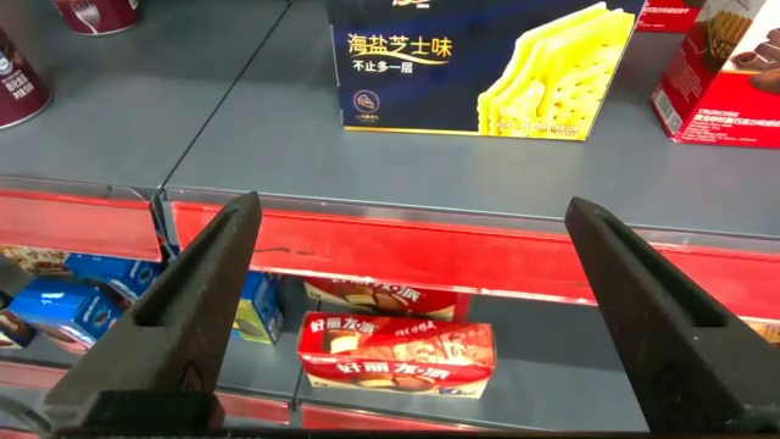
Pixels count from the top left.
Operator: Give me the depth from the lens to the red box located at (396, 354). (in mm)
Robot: From the lens, the red box located at (396, 354) is about 497 mm away.
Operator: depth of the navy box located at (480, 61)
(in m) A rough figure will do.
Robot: The navy box located at (480, 61) sits 0.23 m from the camera.
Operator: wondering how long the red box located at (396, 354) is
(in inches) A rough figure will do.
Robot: The span of the red box located at (396, 354) along its longest direction is 10 in.
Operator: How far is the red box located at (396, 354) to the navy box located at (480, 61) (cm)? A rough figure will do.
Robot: The Euclidean distance from the red box located at (396, 354) to the navy box located at (480, 61) measures 38 cm.
